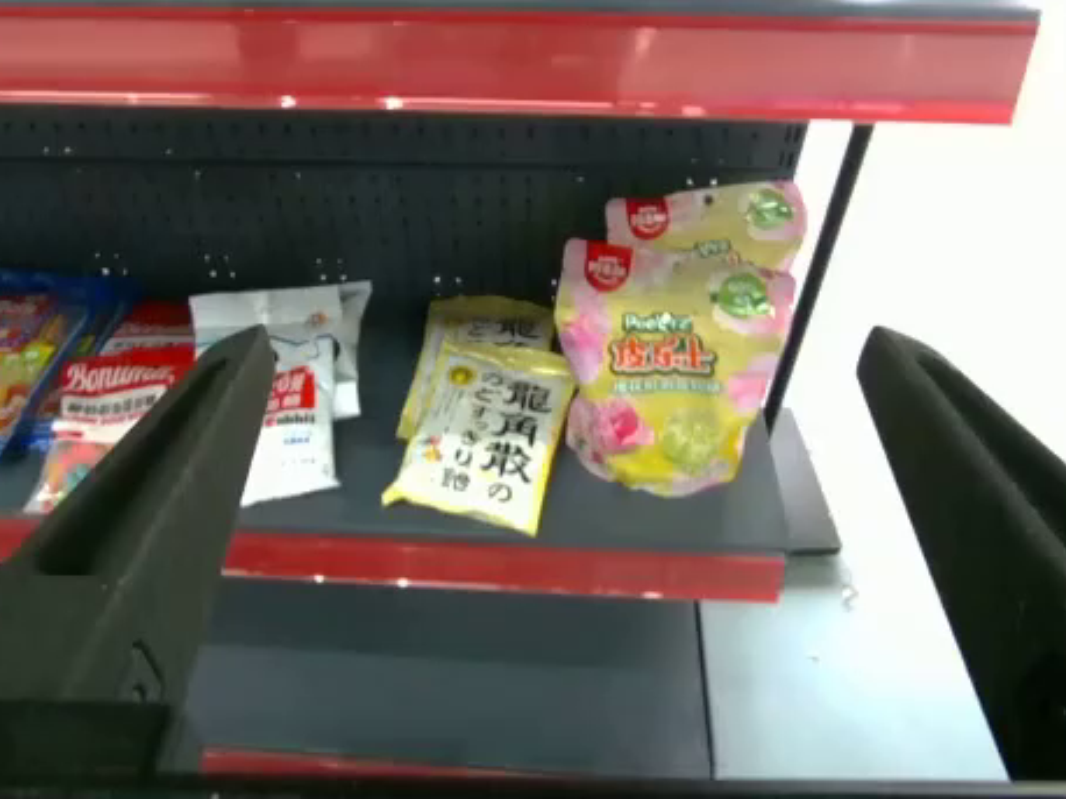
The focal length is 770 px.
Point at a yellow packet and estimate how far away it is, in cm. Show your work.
Pixel: (482, 448)
Endpoints: (422, 417), (555, 451)
Apparent size = √((555 − 422)² + (451 − 417)²) = 137 px
Real size ≈ 12.1 cm
Distance = focal length × real size / apparent size = 770 × 12.1 / 137 = 68.0 cm
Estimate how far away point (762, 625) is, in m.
1.106
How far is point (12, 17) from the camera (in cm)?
32.6
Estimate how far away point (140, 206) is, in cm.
77.0
